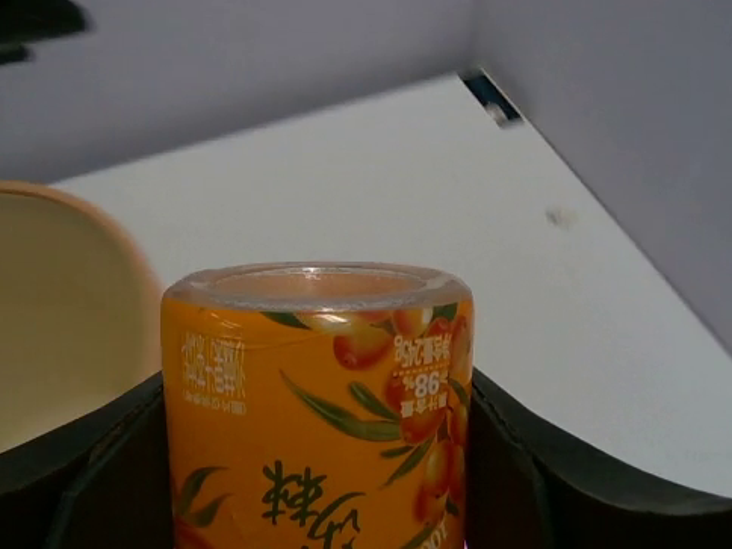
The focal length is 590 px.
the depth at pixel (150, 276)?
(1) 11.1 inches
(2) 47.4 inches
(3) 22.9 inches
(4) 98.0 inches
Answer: (1)
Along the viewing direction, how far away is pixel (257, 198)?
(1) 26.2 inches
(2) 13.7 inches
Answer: (1)
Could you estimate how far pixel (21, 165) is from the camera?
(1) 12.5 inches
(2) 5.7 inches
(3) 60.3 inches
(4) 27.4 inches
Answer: (4)
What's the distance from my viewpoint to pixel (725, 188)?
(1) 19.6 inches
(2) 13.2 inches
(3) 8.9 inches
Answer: (1)
